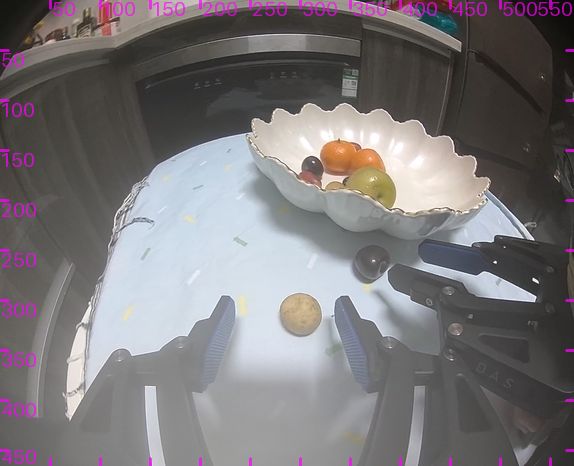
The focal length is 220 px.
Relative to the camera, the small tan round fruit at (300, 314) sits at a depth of 13 centimetres.
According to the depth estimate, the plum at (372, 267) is 15 centimetres from the camera.
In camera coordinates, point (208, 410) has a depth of 10 centimetres.
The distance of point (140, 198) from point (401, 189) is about 33 centimetres.
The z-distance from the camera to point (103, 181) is 36 centimetres.
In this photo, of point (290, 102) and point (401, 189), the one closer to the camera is point (401, 189).
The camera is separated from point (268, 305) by 15 centimetres.
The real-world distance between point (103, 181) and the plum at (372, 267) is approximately 54 centimetres.
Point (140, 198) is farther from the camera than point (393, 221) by 10 centimetres.
